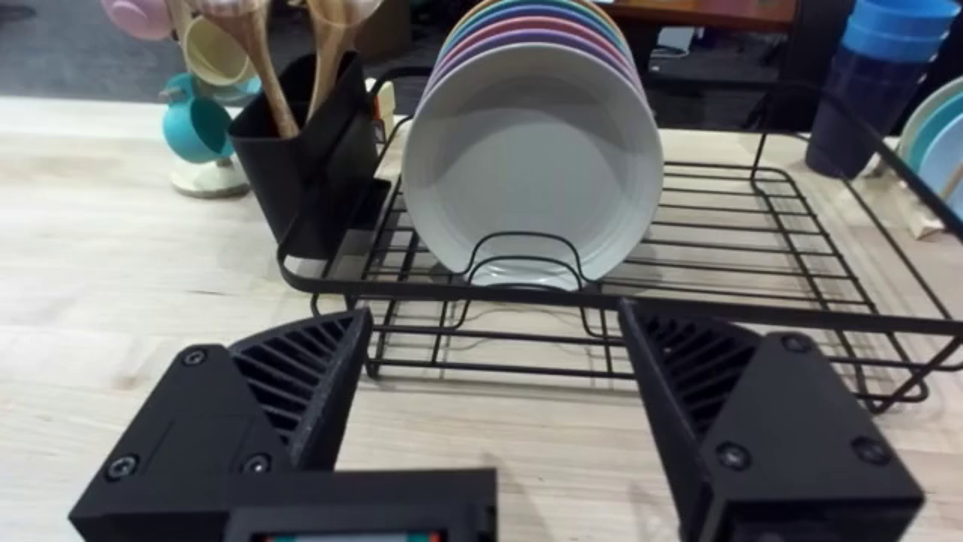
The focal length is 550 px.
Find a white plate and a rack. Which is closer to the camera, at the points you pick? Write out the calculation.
White plate: pixel (533, 149), depth ≈ 37.9 cm
Rack: pixel (741, 261), depth ≈ 44.8 cm
Compare the depths: 37.9 < 44.8
Answer: white plate
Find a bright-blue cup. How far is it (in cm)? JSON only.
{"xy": [880, 45], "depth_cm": 46.4}
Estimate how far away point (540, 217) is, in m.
0.397
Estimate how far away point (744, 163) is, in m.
0.570
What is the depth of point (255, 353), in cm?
15.5
